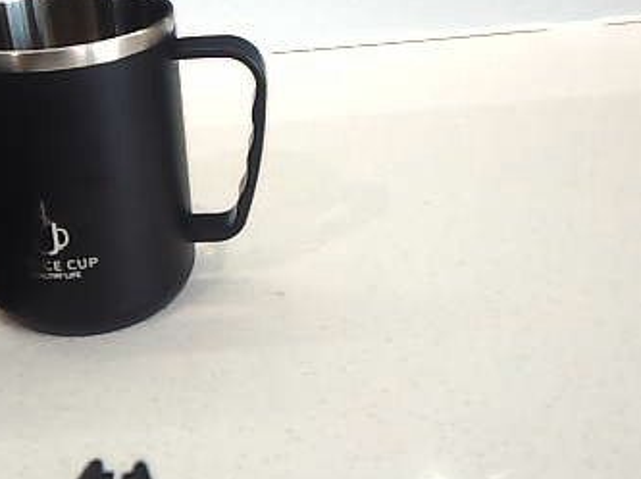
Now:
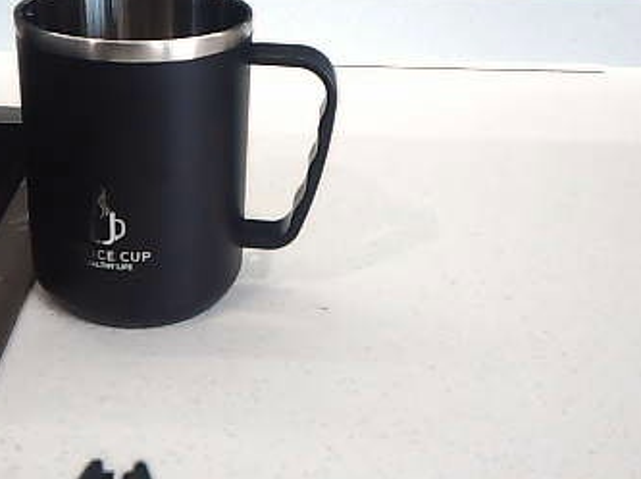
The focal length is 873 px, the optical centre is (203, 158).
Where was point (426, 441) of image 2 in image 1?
[384, 413]
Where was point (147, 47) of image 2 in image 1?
[70, 53]
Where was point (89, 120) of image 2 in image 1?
[17, 132]
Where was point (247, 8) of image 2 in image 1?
[167, 3]
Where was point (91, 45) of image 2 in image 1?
[14, 57]
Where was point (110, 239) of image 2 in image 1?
[55, 249]
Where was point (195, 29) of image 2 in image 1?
[118, 30]
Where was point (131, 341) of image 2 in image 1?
[89, 348]
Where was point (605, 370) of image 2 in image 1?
[558, 323]
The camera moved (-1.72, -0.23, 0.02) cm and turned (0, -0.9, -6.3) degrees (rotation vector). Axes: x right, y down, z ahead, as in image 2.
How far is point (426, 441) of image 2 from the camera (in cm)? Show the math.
Match in image 1: (384, 413)
Lens distortion: small
Without the rotation = (384, 413) rotated by (0, 0.9, 6.3) degrees = (369, 433)
Disparity in x = 369 - 426 = -57 px
Pixels from centre = 369 - 203 = 166 px
Depth = (focal length × move right - pixels from centre × move ahead) / disparity = (873 × (-1.72) - 166 × 0.02) / (-57) = (-1501.56 - 3.32) / (-57) = -1504.88 / (-57) = 26.4 cm
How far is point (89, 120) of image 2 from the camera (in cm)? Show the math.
Match in image 1: (17, 132)
Lens distortion: small
Without the rotation = (17, 132) rotated by (0, 0.9, 6.3) degrees = (35, 113)
Disparity in x = 35 - 89 = -54 px
Pixels from centre = 35 - 203 = -168 px
Depth = (focal length × move right - pixels from centre × move ahead) / disparity = (873 × (-1.72) - (-168) × 0.02) / (-54) = (-1501.56 - (-3.36)) / (-54) = -1498.2 / (-54) = 27.7 cm
